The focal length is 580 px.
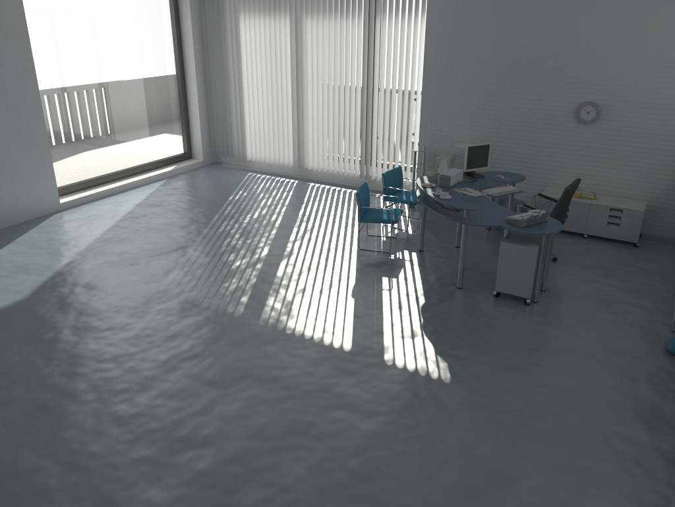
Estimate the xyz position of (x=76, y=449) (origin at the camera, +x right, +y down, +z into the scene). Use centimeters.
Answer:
(-173, 130, 388)

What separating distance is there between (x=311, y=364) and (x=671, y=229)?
527cm

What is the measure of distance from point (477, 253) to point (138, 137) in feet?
19.8

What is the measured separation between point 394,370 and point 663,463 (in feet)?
6.40

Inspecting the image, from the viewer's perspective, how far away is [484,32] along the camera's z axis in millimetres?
7723

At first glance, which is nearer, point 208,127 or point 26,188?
point 26,188

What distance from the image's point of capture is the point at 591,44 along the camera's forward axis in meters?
7.15

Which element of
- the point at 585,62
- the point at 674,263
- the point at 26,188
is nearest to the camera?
the point at 674,263

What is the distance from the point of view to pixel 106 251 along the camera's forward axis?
702 centimetres

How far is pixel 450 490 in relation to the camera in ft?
11.7

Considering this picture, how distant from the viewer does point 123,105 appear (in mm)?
9403

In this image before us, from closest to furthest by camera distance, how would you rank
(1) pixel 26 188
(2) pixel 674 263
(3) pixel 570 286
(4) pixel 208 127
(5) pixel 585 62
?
(3) pixel 570 286 → (2) pixel 674 263 → (5) pixel 585 62 → (1) pixel 26 188 → (4) pixel 208 127

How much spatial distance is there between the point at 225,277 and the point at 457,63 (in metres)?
4.40

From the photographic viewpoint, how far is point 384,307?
573 centimetres

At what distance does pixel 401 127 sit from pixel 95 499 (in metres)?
7.30

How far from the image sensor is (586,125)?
7.48 metres

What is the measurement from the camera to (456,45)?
7969 millimetres

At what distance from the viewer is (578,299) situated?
5.92 metres

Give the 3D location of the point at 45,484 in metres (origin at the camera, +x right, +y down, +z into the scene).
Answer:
(-1.80, 1.42, 3.59)

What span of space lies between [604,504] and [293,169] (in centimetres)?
779

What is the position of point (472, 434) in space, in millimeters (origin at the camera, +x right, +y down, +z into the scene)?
(935, 1248, 4033)

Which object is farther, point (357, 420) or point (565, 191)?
point (565, 191)

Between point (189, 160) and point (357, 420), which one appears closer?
point (357, 420)
